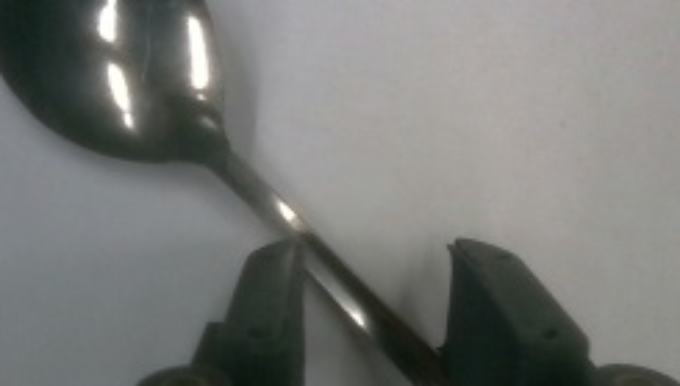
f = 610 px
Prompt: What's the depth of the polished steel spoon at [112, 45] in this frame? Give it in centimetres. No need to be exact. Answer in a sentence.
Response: From the viewpoint of this photo, the polished steel spoon at [112, 45] is 9 centimetres away.

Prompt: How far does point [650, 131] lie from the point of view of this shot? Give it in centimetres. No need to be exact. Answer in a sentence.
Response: The range from the camera to point [650, 131] is 12 centimetres.

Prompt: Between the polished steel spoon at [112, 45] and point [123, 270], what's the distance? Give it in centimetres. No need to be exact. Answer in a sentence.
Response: A string stretched from the polished steel spoon at [112, 45] to point [123, 270] would measure 4 centimetres.

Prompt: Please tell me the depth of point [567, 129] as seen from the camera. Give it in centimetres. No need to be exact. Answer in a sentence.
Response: From the viewpoint of this photo, point [567, 129] is 12 centimetres away.

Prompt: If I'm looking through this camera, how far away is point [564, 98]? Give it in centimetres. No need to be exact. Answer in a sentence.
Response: Relative to the camera, point [564, 98] sits at a depth of 12 centimetres.

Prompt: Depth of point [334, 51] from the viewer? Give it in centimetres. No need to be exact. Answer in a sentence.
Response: Seen from the camera, point [334, 51] lies at a depth of 11 centimetres.

